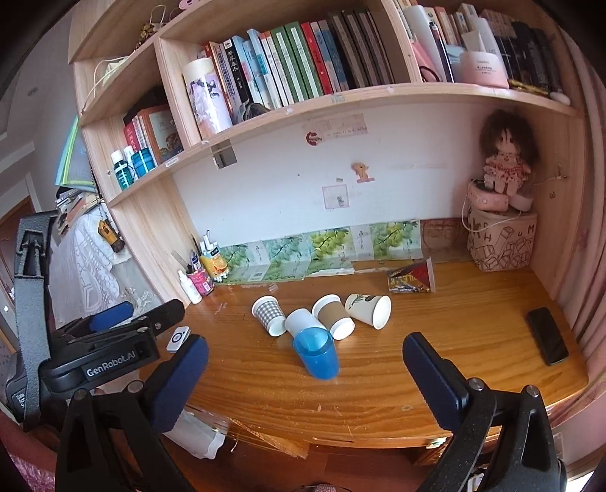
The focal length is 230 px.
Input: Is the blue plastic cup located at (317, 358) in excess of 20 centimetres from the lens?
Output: yep
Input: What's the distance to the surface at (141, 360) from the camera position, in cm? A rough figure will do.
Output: 10 centimetres
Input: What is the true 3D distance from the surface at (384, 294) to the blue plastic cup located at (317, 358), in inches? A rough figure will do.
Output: 11 inches
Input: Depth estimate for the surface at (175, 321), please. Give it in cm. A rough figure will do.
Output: 16 centimetres
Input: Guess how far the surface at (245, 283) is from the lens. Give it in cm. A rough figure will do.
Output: 78 centimetres
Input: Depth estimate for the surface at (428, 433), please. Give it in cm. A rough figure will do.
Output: 26 centimetres
